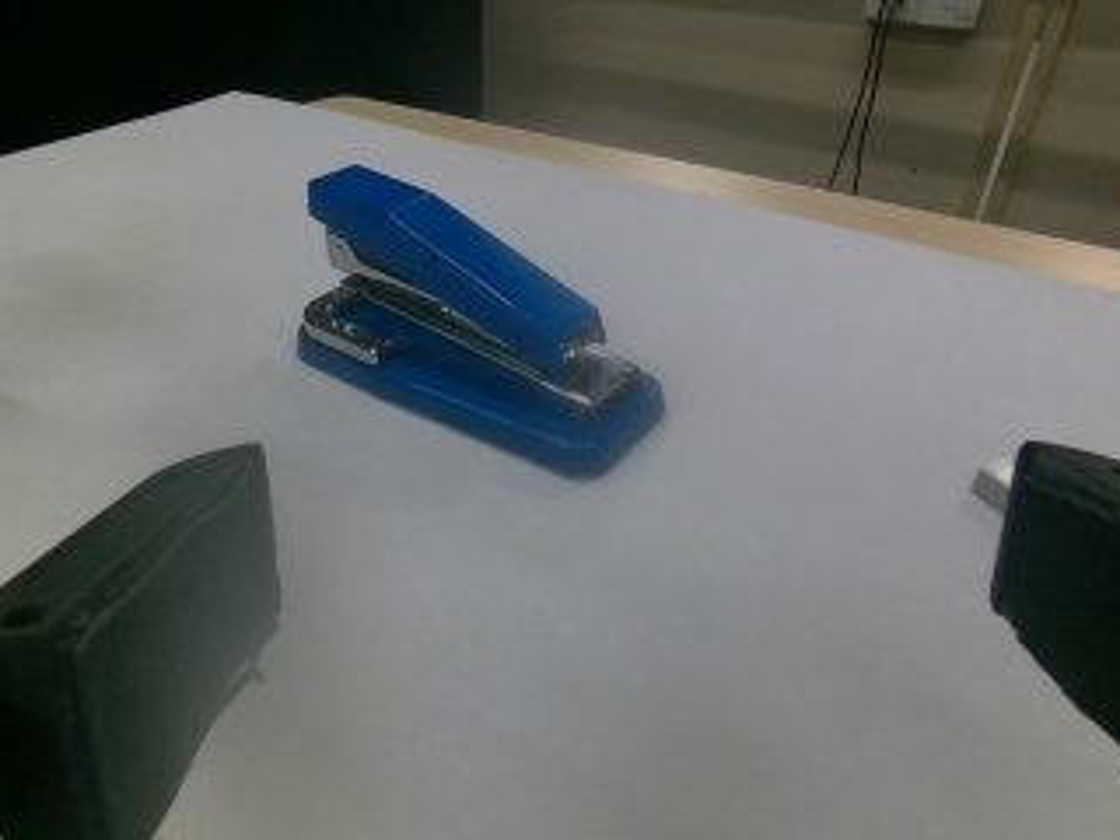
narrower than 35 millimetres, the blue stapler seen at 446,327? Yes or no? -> No.
